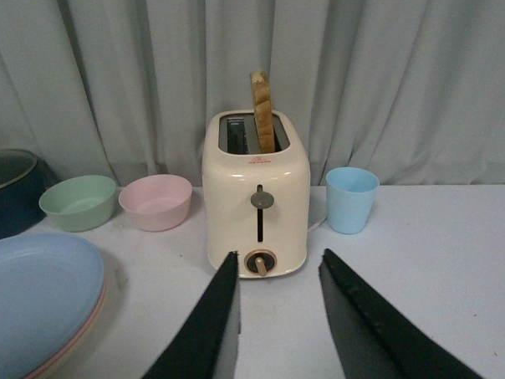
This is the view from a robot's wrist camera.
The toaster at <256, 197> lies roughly 242 mm from the fingertips.
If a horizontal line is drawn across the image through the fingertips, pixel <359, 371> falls below it.
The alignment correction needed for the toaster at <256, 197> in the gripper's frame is 10 mm right and 115 mm down.
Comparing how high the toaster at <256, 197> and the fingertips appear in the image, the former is higher.
